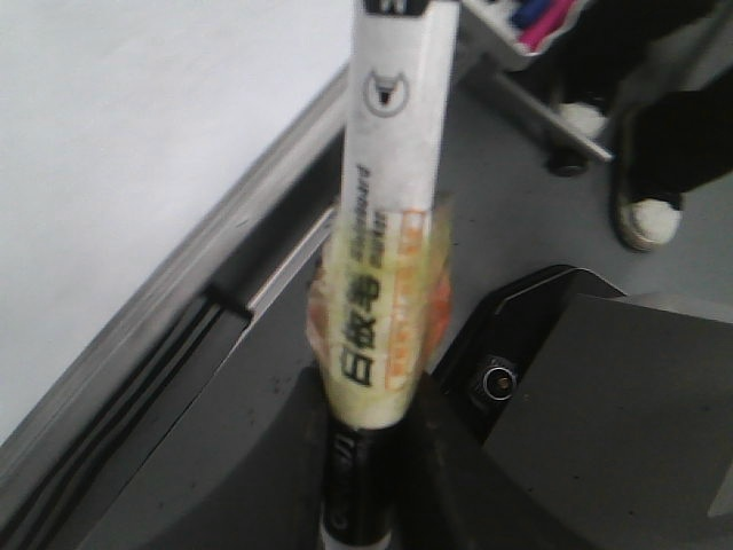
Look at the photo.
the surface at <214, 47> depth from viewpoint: 0.19 m
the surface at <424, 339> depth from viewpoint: 0.10 m
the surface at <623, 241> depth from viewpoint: 1.11 m
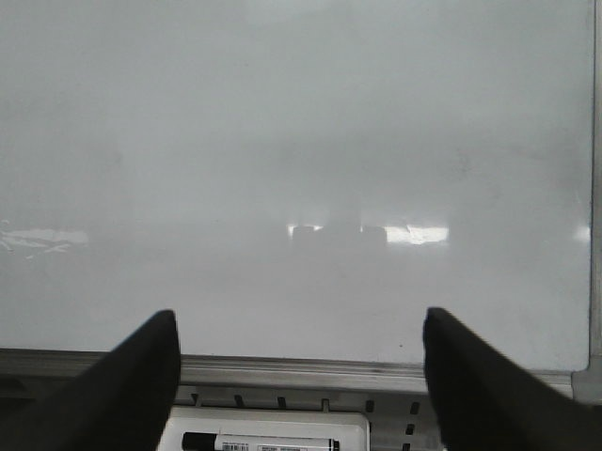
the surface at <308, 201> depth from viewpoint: 0.30 m
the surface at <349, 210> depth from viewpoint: 0.30 m
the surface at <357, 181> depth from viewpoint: 0.30 m
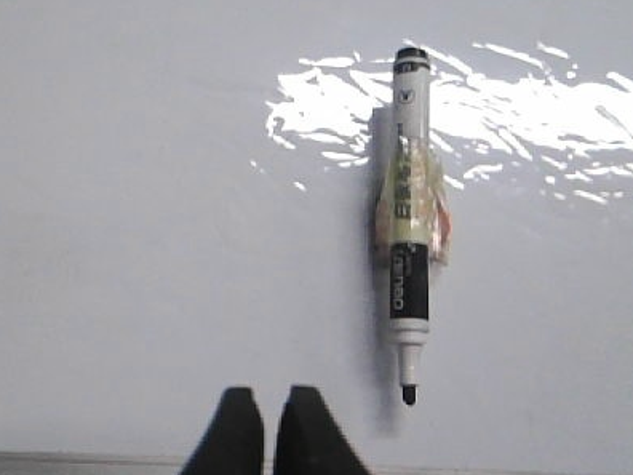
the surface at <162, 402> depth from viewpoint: 0.28 m
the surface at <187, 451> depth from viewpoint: 0.28 m
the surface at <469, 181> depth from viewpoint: 0.33 m
